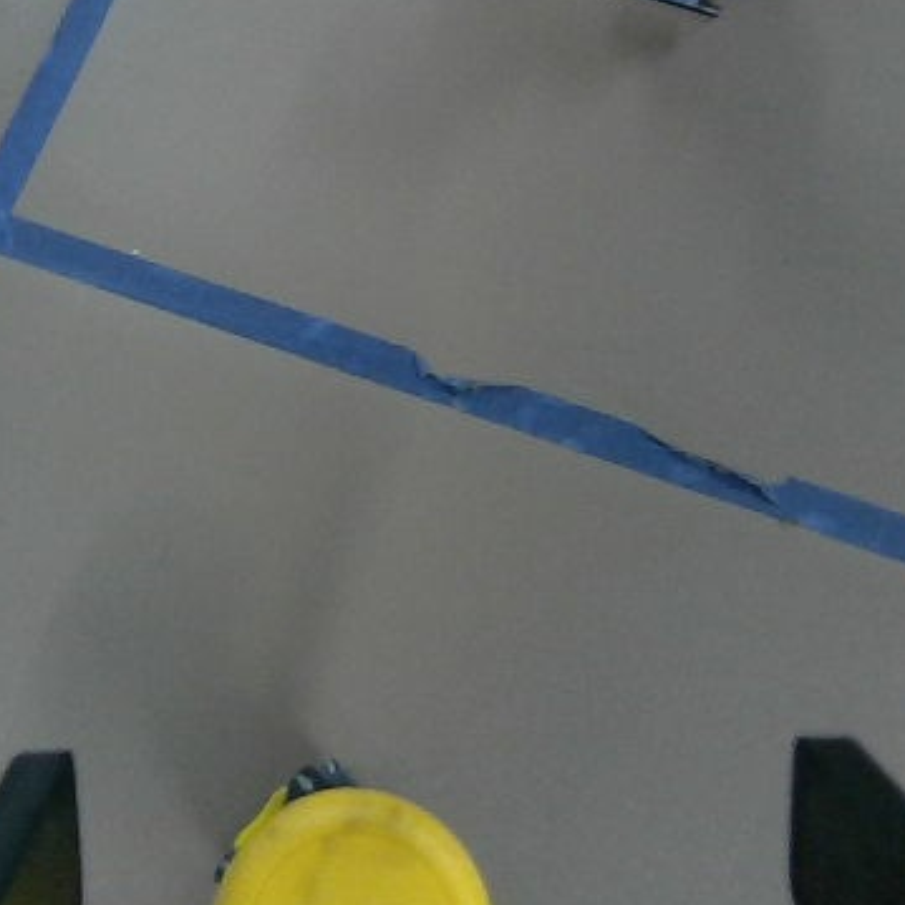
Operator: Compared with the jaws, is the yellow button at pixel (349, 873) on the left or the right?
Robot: Left
